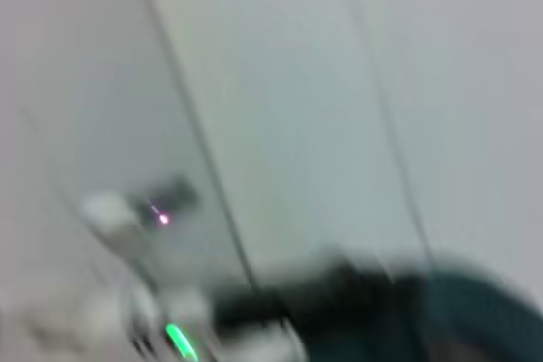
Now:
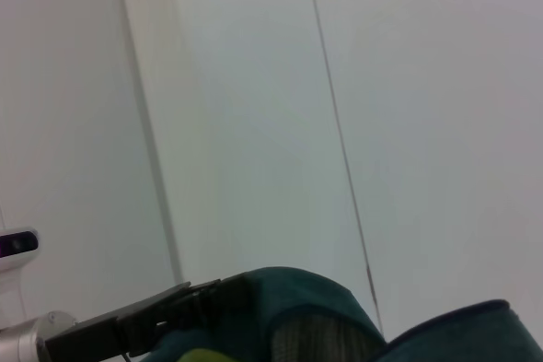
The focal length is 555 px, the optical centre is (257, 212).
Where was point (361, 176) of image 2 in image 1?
[400, 117]
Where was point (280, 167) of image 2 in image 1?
[315, 101]
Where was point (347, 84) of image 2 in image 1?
[381, 25]
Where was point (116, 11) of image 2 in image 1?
out of view
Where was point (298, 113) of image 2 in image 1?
[331, 50]
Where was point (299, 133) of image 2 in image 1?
[333, 70]
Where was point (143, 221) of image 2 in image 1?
[180, 143]
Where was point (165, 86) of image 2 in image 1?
[185, 8]
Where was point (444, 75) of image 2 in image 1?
[484, 25]
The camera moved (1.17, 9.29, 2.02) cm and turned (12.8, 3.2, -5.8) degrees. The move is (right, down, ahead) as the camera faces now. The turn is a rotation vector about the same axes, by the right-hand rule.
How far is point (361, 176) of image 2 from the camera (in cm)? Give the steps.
Match in image 1: (400, 117)
Lens distortion: small
Without the rotation = (400, 117) rotated by (-12.8, -3.2, 5.8) degrees = (368, 255)
Parallax in y = 255 - 176 = 79 px
Pixels from centre = 255 - 212 = 43 px
Depth = (focal length * move down - pixels from centre * move ahead) / parallax = (555 * 9.29 - 43 * 2.02) / 79 = (5155.95 - 86.86) / 79 = 5069.09 / 79 = 64.2 cm
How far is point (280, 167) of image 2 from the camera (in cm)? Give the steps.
Match in image 1: (315, 101)
Lens distortion: small
Without the rotation = (315, 101) rotated by (-12.8, -3.2, 5.8) degrees = (287, 231)
Parallax in y = 231 - 167 = 64 px
Pixels from centre = 231 - 212 = 19 px
Depth = (focal length * move down - pixels from centre * move ahead) / parallax = (555 * 9.29 - 19 * 2.02) / 64 = (5155.95 - 38.38) / 64 = 5117.57 / 64 = 80.0 cm
